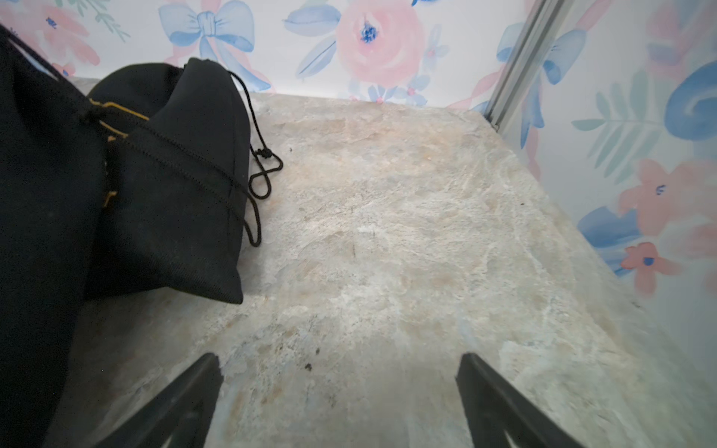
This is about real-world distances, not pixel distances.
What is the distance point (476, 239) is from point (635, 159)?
0.610 feet

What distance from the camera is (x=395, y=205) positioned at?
274 millimetres

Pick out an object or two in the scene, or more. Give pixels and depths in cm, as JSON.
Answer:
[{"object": "black pouch", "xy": [174, 174], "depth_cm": 16.3}]

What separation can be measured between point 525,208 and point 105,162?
0.392 metres

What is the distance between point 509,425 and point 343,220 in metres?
0.197

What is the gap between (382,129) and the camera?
1.323 feet

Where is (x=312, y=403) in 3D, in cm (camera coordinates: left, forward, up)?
(1.8, 15.3, -10.2)

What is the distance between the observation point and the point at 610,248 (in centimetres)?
27.8

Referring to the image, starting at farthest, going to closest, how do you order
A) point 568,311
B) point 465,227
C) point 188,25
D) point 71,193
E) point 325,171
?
point 188,25, point 325,171, point 465,227, point 568,311, point 71,193

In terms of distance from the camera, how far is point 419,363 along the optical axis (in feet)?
0.561

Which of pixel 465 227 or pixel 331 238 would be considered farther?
pixel 465 227

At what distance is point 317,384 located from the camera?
160 millimetres

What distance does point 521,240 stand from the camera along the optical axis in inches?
10.24

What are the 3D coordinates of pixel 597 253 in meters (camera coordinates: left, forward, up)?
(-0.269, 0.264, -0.029)

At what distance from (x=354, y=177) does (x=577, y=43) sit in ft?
1.118

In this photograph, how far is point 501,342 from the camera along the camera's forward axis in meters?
0.185

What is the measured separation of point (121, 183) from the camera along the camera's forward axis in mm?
149

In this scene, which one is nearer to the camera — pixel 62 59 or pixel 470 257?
pixel 470 257
